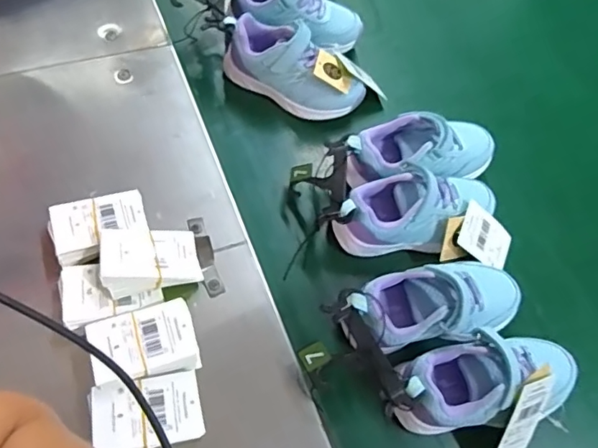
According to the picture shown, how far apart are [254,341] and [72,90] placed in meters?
0.332

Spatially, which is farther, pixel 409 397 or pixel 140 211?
pixel 140 211

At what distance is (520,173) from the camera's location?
2.054 ft

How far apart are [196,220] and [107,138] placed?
5.25 inches

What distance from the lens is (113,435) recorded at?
378 mm

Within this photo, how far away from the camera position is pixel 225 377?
43.9 cm

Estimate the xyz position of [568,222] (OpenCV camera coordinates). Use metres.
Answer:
(0.299, -0.002, 0.611)

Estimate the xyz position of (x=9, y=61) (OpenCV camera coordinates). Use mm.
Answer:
(-315, -177, 555)

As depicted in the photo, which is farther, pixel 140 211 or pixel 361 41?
pixel 361 41

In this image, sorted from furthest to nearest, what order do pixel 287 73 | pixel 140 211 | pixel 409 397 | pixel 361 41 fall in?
pixel 361 41 → pixel 287 73 → pixel 140 211 → pixel 409 397

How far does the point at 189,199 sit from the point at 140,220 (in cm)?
5.7

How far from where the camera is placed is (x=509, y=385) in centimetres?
42.3

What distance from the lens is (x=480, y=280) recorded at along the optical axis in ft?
1.634

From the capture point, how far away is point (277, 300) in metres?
0.485

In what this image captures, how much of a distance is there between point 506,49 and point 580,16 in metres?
0.143

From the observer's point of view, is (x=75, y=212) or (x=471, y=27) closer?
(x=75, y=212)

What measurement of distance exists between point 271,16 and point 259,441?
0.455 metres

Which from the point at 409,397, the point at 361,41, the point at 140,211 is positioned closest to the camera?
the point at 409,397

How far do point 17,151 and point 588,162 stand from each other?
634mm

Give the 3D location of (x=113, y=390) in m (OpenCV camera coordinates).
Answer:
(-0.141, 0.127, 0.394)

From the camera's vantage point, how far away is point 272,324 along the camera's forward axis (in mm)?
463

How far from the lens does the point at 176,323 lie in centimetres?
41.5

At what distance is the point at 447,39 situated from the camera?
718 millimetres
